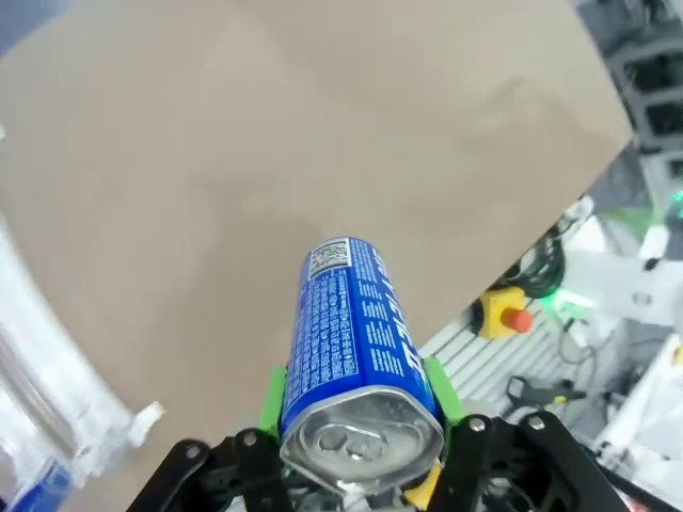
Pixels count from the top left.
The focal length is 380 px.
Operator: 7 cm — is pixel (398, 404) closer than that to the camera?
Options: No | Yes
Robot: No
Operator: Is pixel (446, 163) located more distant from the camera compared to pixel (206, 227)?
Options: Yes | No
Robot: Yes
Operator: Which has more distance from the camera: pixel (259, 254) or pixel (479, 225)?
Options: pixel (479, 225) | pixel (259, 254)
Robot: pixel (479, 225)
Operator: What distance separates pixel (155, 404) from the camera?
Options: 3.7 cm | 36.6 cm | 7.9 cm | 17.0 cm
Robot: 36.6 cm
